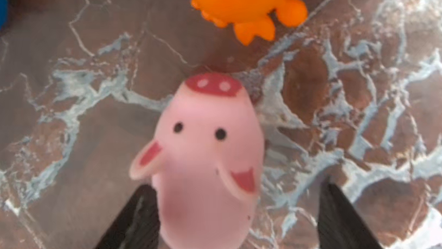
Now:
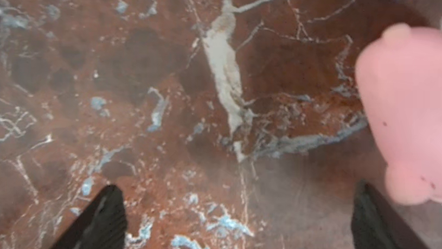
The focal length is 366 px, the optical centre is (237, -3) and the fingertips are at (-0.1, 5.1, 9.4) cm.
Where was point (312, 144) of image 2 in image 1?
[53, 173]
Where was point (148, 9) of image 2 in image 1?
out of view
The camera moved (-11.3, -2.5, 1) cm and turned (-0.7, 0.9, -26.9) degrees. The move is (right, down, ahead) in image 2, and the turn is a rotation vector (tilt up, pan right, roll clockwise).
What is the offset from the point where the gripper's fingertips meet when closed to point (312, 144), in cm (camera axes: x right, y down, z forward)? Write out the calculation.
Same point in image 1: (53, 173)
Lens distortion: small
Without the rotation = (53, 173) rotated by (0.7, -0.9, 26.9) degrees = (-13, 65)
Parallax in x = -13 − 312 = -325 px
Pixels from centre = -13 − 237 = -250 px
Depth = (focal length × move right − pixels from centre × move ahead) ÷ parallax = (366 × (-11.3) − (-250) × 1) ÷ (-325) = (-4135.8 − (-250)) ÷ (-325) = -3885.8 ÷ (-325) = 12.0 cm
Right of the camera ≈ 2.5 cm
Down from the camera ≈ 4.5 cm
Offset = (right, down, depth) − fingertips = (2.5, 4.5, 12.0) − (-0.1, 5.1, 9.4) = (2.6, -0.6, 2.6) cm
Between the fingers? no
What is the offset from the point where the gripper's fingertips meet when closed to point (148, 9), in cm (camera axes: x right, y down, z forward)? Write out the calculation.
Same point in image 1: out of view, so can't triangulate
Estimated depth ≈ 13.1 cm
Right of the camera = (x − centre x) × depth ÷ focal length = (148 − 237) × 13.1 ÷ 366 = -3.2 cm
Down from the camera = (y − centre y) × depth ÷ focal length = (9 − (-3)) × 13.1 ÷ 366 = 0.4 cm
Offset = (right, down, depth) − fingertips = (-3.2, 0.4, 13.1) − (-0.1, 5.1, 9.4) = (-3.1, -4.7, 3.7) cm
Between the fingers? no
